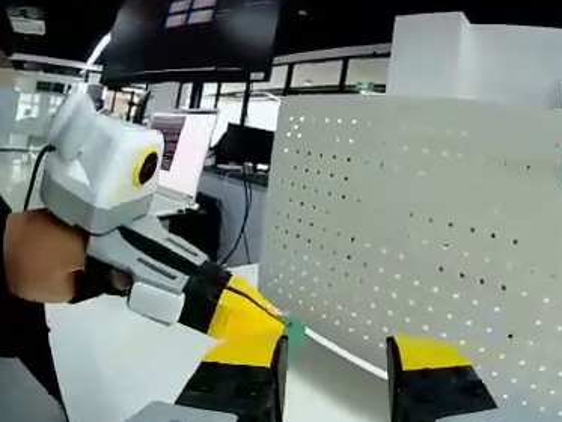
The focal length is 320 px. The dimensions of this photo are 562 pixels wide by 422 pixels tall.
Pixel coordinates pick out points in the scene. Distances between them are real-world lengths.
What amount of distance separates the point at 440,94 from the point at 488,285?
2651mm

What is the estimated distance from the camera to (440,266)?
321 millimetres

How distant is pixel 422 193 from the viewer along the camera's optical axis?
0.335 m

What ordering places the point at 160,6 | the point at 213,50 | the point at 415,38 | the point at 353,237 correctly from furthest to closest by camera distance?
the point at 415,38 > the point at 160,6 > the point at 213,50 > the point at 353,237

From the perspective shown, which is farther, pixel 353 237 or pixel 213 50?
pixel 213 50

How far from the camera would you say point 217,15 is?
646mm

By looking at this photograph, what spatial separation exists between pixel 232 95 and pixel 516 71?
5015 millimetres

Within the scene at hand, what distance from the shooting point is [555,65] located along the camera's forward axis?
1.703 m

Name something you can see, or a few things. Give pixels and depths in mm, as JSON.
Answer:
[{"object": "dark screen", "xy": [199, 12], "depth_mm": 667}, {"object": "pegboard", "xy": [479, 270], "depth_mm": 285}]

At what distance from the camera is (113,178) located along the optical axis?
6.34 inches

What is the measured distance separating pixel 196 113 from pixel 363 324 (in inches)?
26.39

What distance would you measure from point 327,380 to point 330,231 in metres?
0.207

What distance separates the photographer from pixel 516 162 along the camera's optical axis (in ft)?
0.823

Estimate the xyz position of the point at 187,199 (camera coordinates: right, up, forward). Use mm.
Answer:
(-230, 25, 763)

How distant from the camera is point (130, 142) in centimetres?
16.5

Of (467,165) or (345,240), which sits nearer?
(467,165)

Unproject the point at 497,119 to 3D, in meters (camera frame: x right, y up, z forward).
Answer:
(0.219, 0.091, 0.262)

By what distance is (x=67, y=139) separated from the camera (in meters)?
0.149
